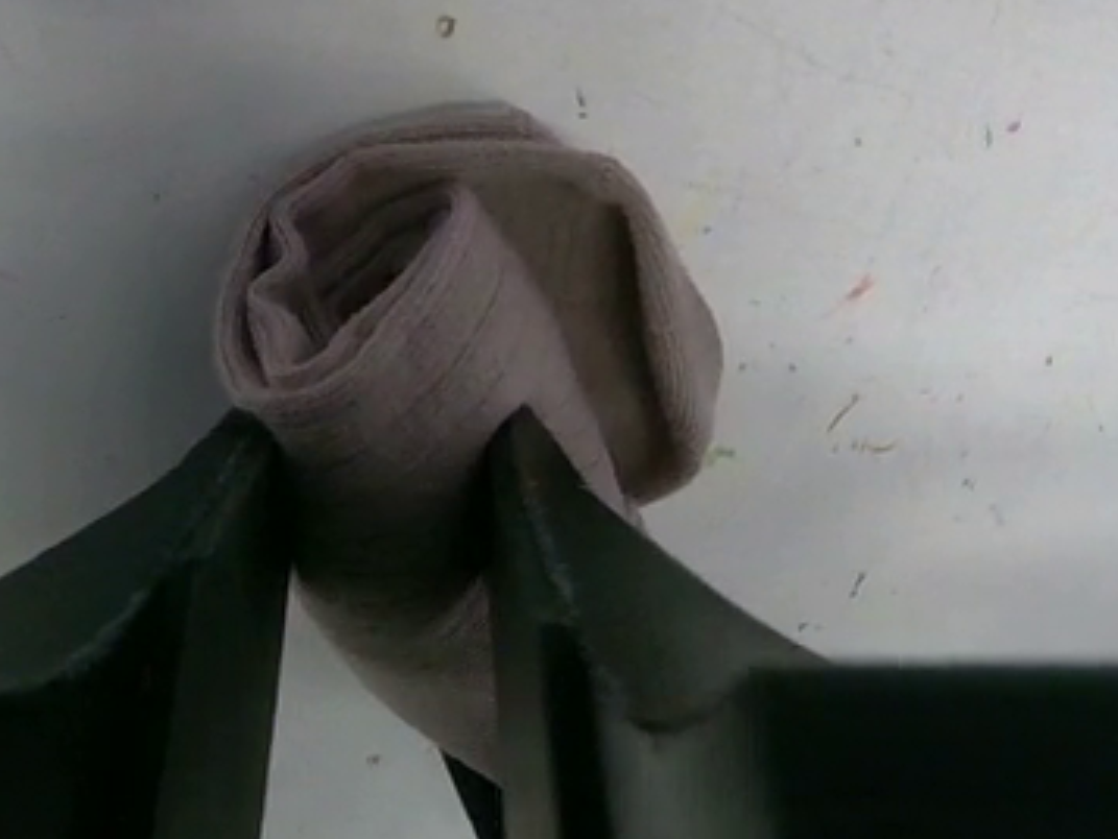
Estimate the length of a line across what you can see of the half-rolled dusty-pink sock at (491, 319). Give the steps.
Physical span ≈ 6.5 cm
Edges: (304, 597), (600, 159)
Apparent span = √((600 − 304)² + (597 − 159)²) = 529 px
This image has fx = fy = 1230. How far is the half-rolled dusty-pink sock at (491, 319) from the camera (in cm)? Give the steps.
Depth = focal length × physical span ÷ apparent span = 1230 × 6.5 ÷ 529 = 15.1 cm
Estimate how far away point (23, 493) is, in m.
0.153
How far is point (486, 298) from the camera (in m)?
0.144
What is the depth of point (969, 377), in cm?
25.0
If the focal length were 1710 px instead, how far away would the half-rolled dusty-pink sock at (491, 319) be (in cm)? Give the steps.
Depth = focal length × physical span ÷ apparent span = 1710 × 6.5 ÷ 529 = 21.0 cm
